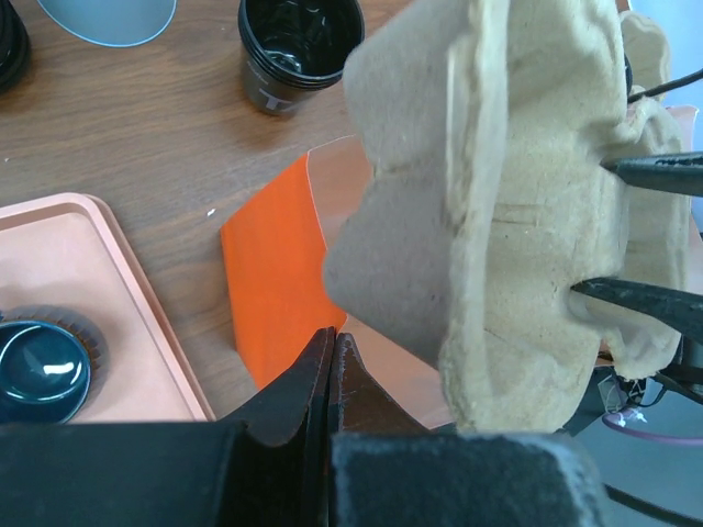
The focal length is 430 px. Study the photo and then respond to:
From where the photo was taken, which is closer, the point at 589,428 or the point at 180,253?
the point at 180,253

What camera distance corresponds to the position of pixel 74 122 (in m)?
0.337

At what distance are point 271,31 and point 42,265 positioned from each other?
10.17 inches

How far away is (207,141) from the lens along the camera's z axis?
37.6 cm

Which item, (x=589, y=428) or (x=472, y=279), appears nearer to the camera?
(x=472, y=279)

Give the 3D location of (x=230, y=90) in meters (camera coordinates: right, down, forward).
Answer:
(-0.116, -0.160, 0.385)

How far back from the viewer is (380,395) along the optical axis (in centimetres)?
8.9

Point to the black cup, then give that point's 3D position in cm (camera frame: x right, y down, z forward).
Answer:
(299, 49), at (-5.3, -19.4, 37.9)

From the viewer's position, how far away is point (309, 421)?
75mm

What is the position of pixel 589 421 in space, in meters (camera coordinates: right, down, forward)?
(0.289, 0.193, 0.531)

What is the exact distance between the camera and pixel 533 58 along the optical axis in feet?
0.354

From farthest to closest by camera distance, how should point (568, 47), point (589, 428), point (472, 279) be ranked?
1. point (589, 428)
2. point (568, 47)
3. point (472, 279)

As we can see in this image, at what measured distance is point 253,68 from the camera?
314mm

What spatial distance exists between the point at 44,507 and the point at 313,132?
0.412 meters

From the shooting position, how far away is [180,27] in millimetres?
370

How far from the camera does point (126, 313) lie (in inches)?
13.07

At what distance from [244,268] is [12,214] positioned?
16.1 cm

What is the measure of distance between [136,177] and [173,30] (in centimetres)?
13.4
